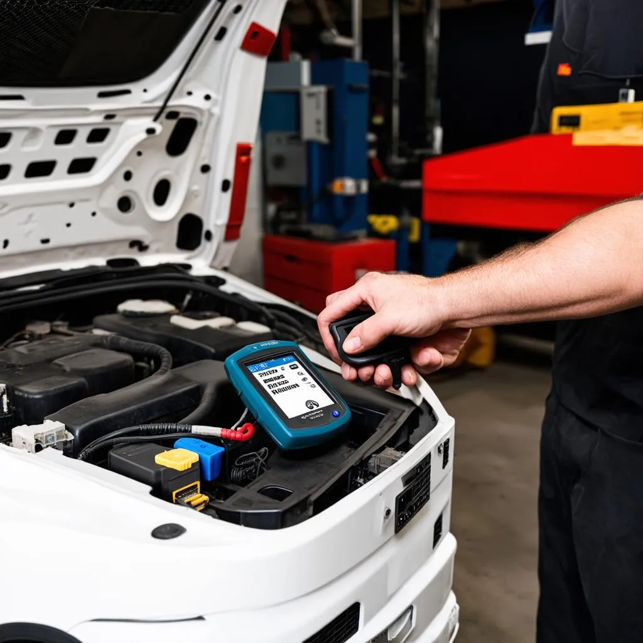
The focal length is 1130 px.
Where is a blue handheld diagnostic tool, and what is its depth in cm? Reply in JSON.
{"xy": [287, 394], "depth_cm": 147.0}
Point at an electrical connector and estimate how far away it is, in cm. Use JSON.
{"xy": [40, 436], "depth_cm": 138.8}
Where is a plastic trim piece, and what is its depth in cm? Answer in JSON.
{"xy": [239, 191], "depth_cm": 214.6}
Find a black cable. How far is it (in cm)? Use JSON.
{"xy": [130, 430], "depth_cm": 143.5}
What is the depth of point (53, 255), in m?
1.920
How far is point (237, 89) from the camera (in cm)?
202.0
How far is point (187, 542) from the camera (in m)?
1.215
